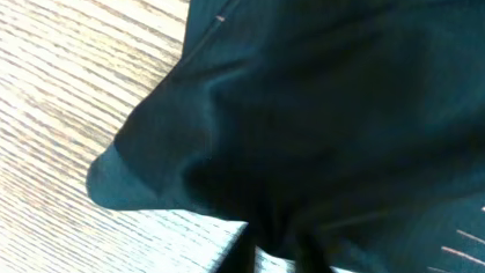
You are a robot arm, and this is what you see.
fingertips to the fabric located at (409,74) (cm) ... 5.4
